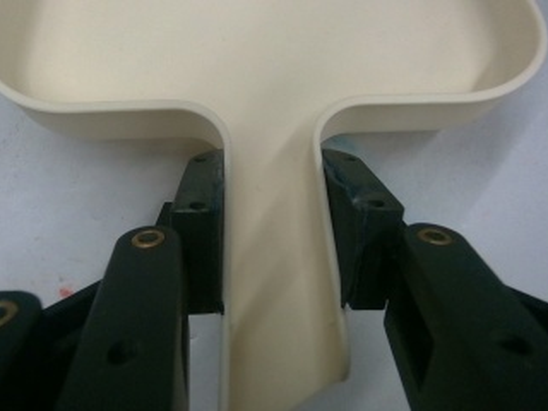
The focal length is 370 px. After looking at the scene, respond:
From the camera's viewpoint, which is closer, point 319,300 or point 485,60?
point 319,300

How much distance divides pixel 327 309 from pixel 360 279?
0.017 metres

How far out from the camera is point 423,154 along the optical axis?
14.3 cm

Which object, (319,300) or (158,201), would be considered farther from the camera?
(158,201)

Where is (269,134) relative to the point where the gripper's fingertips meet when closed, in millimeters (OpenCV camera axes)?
(0, -16, 2)

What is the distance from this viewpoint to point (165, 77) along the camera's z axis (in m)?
0.113

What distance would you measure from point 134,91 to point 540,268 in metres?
0.151

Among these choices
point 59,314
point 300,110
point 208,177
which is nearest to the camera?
point 59,314

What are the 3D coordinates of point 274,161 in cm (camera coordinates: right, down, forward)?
(0.0, -1.3, 10.7)

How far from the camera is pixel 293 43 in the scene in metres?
0.121

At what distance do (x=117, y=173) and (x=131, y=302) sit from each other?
3.73 inches

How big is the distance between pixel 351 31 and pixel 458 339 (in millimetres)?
102

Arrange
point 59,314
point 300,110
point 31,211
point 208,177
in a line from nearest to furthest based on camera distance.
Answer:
point 59,314 → point 208,177 → point 300,110 → point 31,211

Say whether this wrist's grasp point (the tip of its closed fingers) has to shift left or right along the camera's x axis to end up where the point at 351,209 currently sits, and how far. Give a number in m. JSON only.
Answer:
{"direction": "right", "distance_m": 0.017}

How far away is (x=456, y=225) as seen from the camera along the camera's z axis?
0.138 metres

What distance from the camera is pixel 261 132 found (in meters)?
0.110

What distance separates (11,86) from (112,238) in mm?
58

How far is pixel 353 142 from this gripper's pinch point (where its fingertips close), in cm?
4.8

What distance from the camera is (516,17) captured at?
0.385ft

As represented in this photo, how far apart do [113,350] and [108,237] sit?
94mm

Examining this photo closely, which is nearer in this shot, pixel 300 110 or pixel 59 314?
pixel 59 314

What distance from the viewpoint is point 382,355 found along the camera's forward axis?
0.420 feet

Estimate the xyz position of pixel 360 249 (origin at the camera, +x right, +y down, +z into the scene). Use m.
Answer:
(0.017, 0.008, 0.073)

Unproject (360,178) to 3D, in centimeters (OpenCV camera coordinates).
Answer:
(1.9, -0.6, 8.3)

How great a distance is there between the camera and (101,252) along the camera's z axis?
0.131m

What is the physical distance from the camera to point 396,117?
0.338 ft

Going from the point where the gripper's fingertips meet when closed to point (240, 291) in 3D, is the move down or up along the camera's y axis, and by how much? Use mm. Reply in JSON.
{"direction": "down", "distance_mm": 27}
